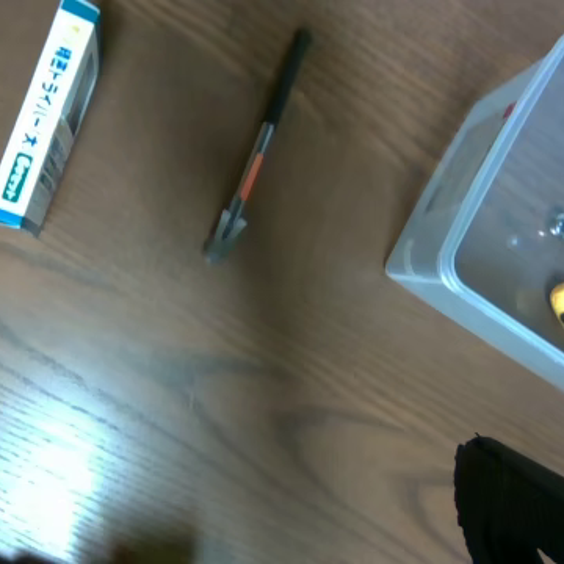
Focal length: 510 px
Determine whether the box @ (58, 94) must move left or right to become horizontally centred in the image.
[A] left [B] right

B

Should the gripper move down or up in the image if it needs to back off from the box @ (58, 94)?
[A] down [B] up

A

